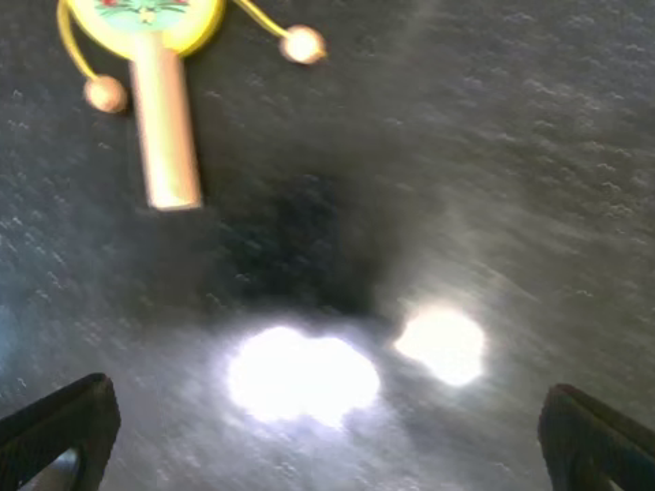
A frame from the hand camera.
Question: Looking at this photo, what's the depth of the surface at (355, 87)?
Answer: 16.6 centimeters

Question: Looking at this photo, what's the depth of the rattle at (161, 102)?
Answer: 15.2 centimeters

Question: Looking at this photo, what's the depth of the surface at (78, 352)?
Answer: 17.6 centimeters

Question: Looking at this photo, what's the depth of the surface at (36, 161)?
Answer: 16.8 centimeters

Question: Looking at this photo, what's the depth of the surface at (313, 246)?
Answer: 17.3 centimeters

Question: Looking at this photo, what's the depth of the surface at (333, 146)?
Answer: 16.8 centimeters

